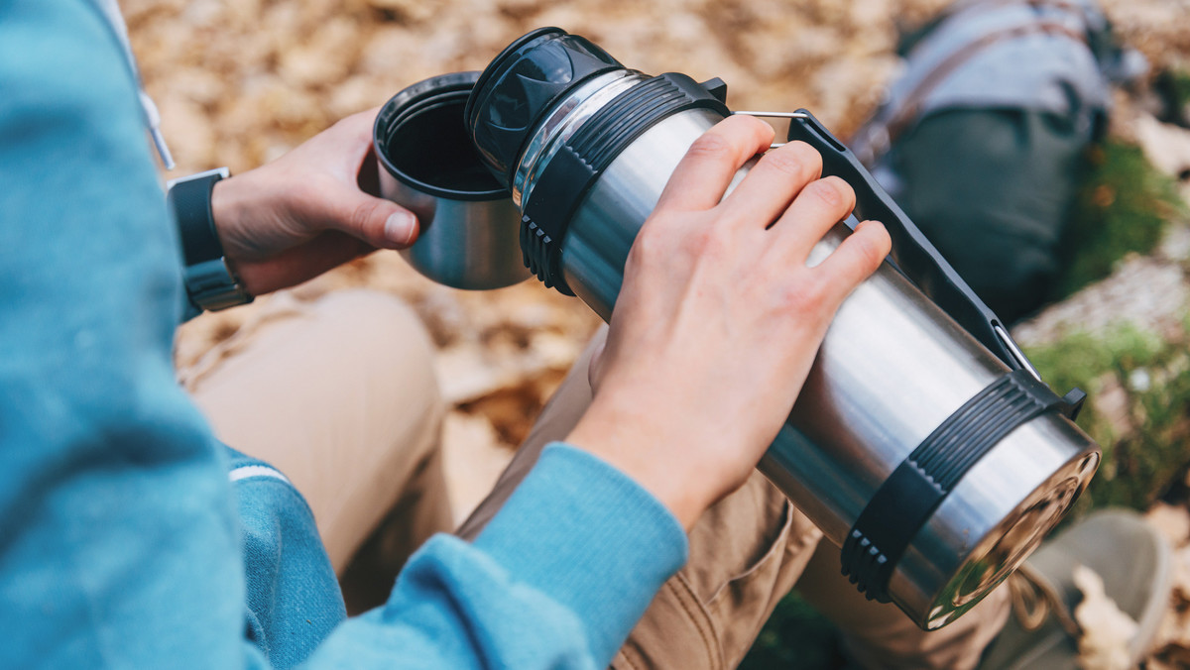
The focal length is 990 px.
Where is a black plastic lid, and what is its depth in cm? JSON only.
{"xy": [528, 92], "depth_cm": 39.0}
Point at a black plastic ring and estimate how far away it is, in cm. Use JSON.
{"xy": [935, 475], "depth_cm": 32.9}
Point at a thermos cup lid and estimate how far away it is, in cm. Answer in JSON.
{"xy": [446, 188], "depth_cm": 46.9}
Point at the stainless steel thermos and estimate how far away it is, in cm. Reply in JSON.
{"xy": [883, 367], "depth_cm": 34.2}
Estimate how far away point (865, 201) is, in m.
0.397
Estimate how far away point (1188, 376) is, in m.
0.697
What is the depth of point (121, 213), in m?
0.249
